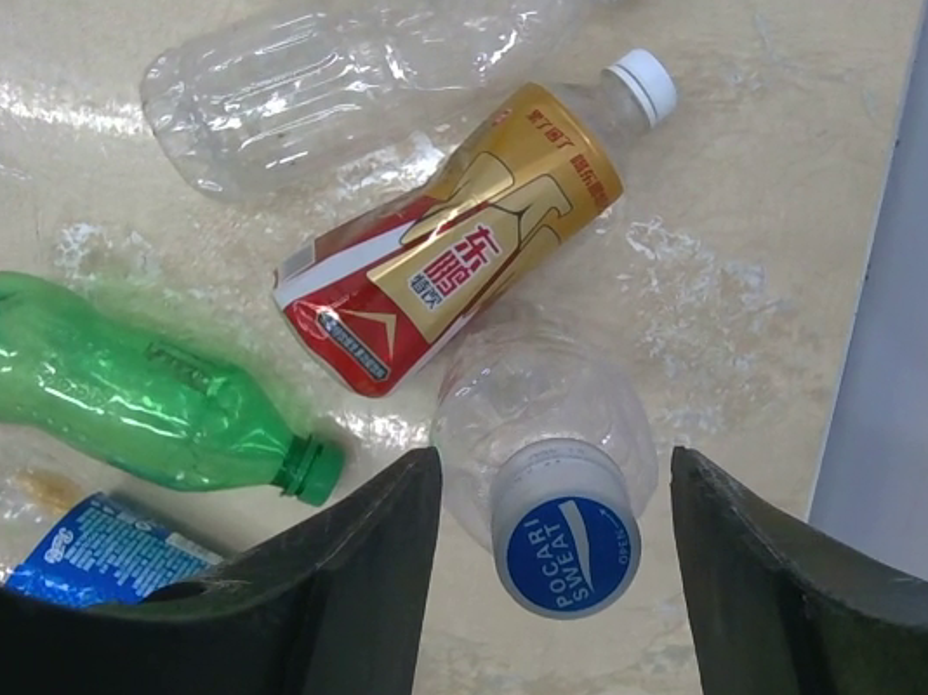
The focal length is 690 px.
Estimate the camera's range to the gold-and-red labelled bottle @ (452, 247). I need it in mm. Reply in plain English. From where the picture was taken, the gold-and-red labelled bottle @ (452, 247) is about 258mm away.
the small round blue plastic cap @ (567, 551), width
I need it in mm. Reply in plain English. In reality, the small round blue plastic cap @ (567, 551) is 29mm wide.
Distance of the small round blue plastic cap @ (567, 551) from the lens? I need it in mm. Reply in plain English. The scene depth at the small round blue plastic cap @ (567, 551) is 131mm.
